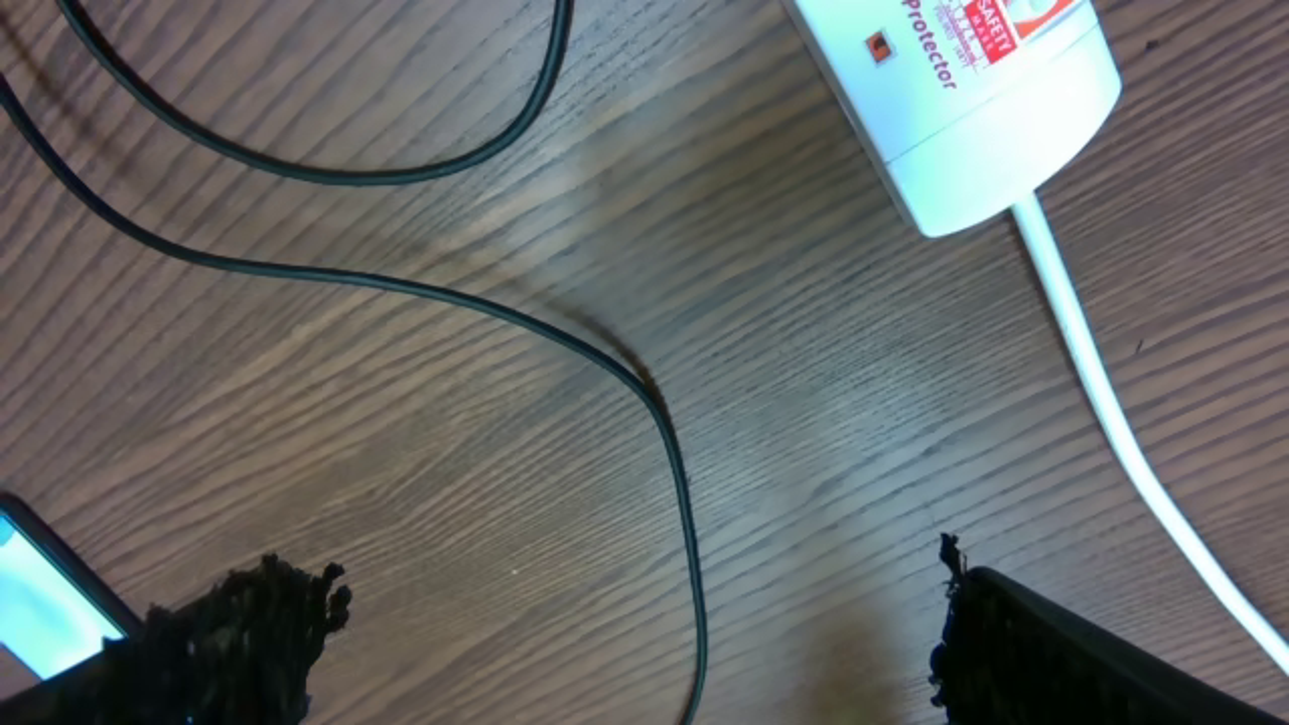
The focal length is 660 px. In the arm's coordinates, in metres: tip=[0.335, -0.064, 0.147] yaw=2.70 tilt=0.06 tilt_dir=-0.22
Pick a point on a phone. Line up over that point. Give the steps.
Phone: at (65, 613)
Spot straight below the gripper: (666, 272)
Offset right in the picture ≈ -0.297 m
Offset up in the picture ≈ -0.182 m
Picture right, in the arm's axes = (cos(yaw), sin(yaw)) = (cos(2.70), sin(2.70)) = (-0.904, 0.427)
Picture up, in the arm's axes = (-sin(yaw), cos(yaw)) = (-0.427, -0.904)
Move = offset right × picture right + offset up × picture up = -0.297 × (-0.904, 0.427) + (-0.182) × (-0.427, -0.904) = (0.346, 0.038) m
Goal = tip + move = (0.335, -0.064) + (0.346, 0.038) = (0.681, -0.026) m
Length of the move = √(0.346² + 0.038²) = 0.348 m
Lined up before the move (within 0.02 m)? 0.348 ≥ 0.02, so no
